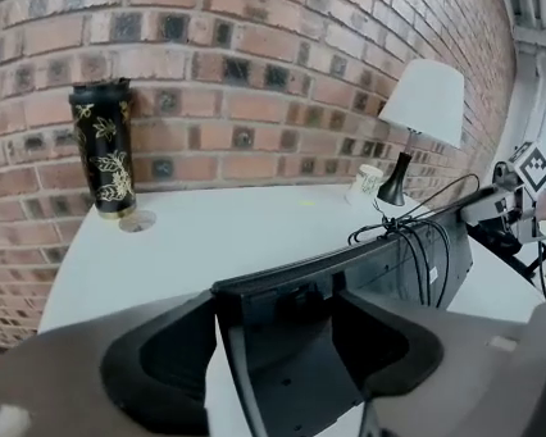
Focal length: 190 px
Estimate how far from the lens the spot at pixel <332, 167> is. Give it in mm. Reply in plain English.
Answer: From the lens, the spot at pixel <332, 167> is about 493 mm away.
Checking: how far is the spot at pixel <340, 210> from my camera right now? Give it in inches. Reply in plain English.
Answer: The spot at pixel <340, 210> has a depth from the camera of 15.7 in.
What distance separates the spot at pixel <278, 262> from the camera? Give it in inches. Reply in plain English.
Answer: From the lens, the spot at pixel <278, 262> is about 10.0 in away.
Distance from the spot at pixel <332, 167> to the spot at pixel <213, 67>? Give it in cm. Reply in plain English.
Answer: The real-world distance between the spot at pixel <213, 67> and the spot at pixel <332, 167> is approximately 36.9 cm.
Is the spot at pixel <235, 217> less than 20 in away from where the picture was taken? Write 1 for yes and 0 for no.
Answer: 1
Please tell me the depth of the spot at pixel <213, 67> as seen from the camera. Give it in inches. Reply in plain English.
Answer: The spot at pixel <213, 67> appears at a camera distance of 10.2 in.
